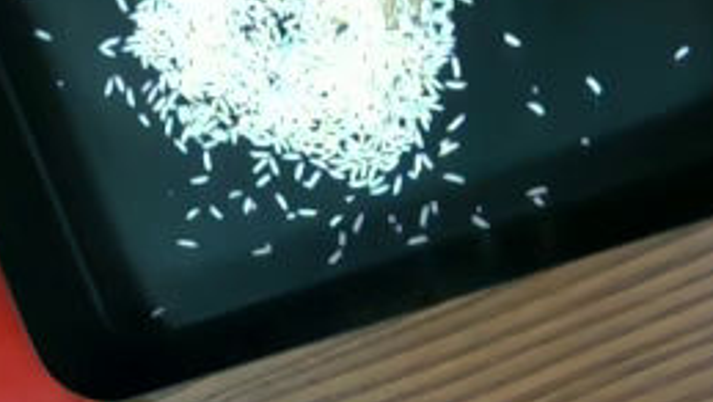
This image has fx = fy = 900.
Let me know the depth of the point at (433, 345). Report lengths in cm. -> 31.8 cm
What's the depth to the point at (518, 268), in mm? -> 285 mm
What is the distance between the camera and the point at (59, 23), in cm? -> 30.5 cm
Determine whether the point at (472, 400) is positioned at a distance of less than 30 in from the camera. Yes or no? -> Yes
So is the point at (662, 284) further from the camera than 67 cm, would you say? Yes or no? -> No
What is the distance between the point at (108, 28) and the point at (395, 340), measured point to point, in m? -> 0.148 m
